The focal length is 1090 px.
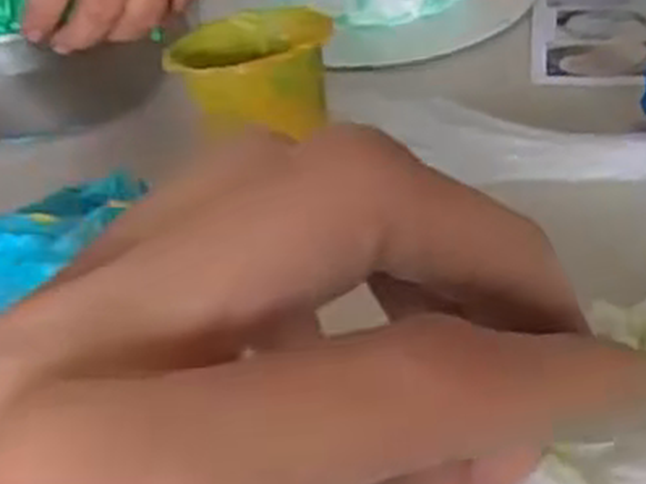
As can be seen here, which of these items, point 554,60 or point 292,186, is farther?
point 554,60

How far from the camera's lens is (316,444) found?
0.386ft

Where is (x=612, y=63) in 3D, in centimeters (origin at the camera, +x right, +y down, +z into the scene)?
(17.8, -10.9, 66.2)

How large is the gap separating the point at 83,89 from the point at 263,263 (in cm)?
53.9

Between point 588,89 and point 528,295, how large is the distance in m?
0.526

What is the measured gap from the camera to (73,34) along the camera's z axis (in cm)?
52.4

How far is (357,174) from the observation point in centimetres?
13.1

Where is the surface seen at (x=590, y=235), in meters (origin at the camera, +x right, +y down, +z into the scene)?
(0.145, -0.003, 0.587)

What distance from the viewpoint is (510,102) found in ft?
2.183

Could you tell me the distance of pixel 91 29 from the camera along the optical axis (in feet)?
1.707

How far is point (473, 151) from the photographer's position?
58.2 centimetres

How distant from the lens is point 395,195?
0.134m

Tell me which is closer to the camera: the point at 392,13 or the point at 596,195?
the point at 596,195

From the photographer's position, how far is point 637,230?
1.899ft

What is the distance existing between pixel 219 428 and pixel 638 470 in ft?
0.213

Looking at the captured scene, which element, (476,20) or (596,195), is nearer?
(596,195)

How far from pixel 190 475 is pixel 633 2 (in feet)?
2.258

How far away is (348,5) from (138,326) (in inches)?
24.55

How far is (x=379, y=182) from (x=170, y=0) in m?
0.418

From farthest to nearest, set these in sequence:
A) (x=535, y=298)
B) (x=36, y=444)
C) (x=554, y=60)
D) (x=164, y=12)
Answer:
(x=554, y=60)
(x=164, y=12)
(x=535, y=298)
(x=36, y=444)

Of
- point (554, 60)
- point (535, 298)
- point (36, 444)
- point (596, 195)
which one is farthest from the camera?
point (554, 60)

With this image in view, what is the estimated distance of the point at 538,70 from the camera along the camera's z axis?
2.195 ft

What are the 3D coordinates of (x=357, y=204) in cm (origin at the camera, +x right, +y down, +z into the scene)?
(0.4, -0.4, 13.2)
